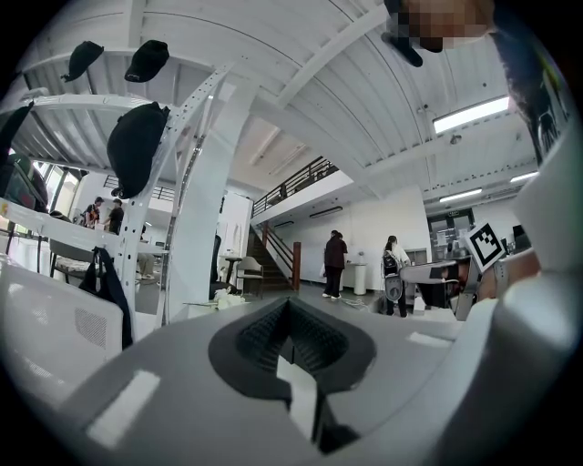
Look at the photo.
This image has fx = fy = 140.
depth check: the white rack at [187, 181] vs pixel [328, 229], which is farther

That would be pixel [328, 229].

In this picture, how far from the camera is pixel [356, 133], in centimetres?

Estimated at 172.5 cm.

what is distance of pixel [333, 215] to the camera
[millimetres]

Pixel [333, 215] sits about 4152 mm away.

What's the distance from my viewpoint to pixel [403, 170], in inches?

Pixel [403, 170] sits about 91.2 in away.

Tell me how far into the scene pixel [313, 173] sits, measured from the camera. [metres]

Its depth is about 3.940 m.

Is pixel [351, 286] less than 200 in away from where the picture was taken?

Yes

